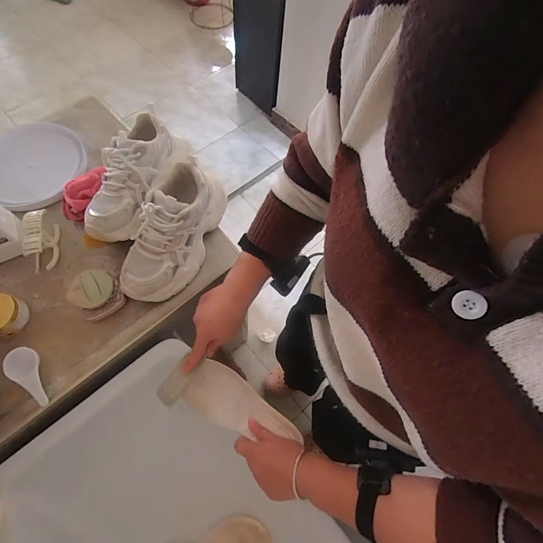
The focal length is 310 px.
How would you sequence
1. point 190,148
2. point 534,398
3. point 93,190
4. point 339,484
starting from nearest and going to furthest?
1. point 534,398
2. point 339,484
3. point 93,190
4. point 190,148

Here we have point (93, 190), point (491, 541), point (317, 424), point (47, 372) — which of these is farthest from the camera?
point (317, 424)

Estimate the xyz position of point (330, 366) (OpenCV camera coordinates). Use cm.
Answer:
(7.4, 12.1, 39.8)

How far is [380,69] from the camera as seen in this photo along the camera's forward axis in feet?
0.651

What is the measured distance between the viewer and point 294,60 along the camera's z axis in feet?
4.668

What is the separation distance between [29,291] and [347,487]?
585 mm

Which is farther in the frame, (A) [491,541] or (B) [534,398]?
(A) [491,541]

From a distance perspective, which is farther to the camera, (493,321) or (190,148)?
(190,148)

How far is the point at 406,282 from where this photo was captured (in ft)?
0.700

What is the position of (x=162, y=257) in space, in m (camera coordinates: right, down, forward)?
(-0.187, -0.025, 0.517)

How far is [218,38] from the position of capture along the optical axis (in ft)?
6.766

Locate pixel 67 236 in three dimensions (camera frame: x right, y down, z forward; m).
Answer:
(-0.402, -0.068, 0.589)

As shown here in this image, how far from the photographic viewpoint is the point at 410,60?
15.5cm

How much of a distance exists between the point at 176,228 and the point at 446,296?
414 mm

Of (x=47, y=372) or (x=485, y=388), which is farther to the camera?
(x=47, y=372)

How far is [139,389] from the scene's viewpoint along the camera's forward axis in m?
0.533

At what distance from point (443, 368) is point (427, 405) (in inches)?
1.14

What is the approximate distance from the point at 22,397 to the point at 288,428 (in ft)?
1.371

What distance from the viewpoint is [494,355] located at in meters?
0.183

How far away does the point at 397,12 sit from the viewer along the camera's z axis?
0.192m

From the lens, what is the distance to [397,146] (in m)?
0.177

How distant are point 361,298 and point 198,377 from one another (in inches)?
14.76

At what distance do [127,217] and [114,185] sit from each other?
60 mm
